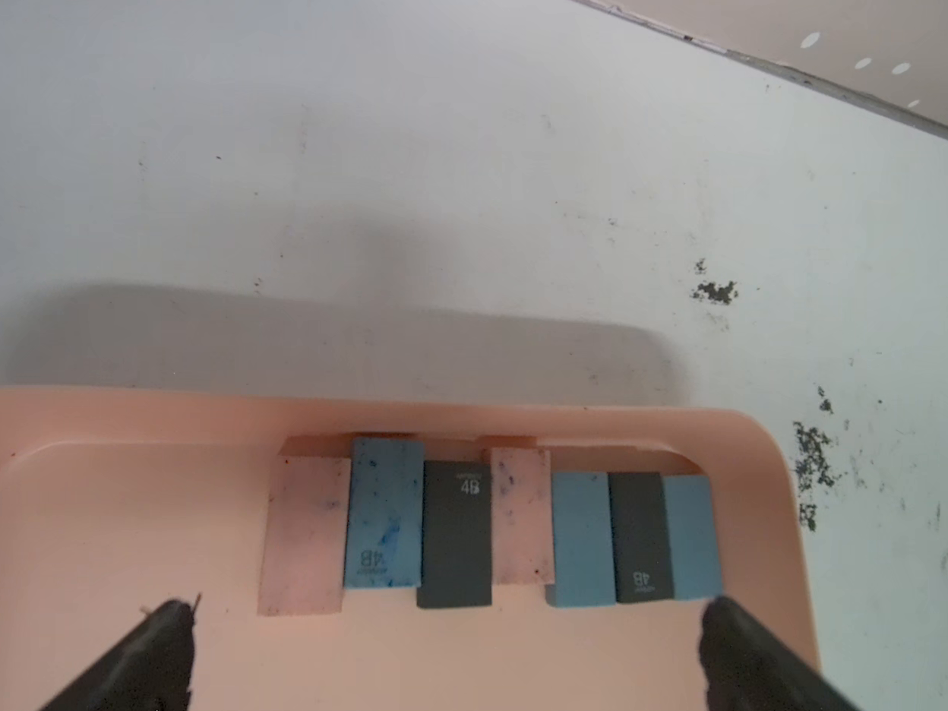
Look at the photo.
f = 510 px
Which is horizontally closer to the image's right edge, the pink eraser at 298,559 or the black eraser at 638,496?
the black eraser
Which would a vertical shutter slit moving right-to-left across the frame expose first, the pink eraser at 298,559 or the black eraser at 638,496?
the black eraser
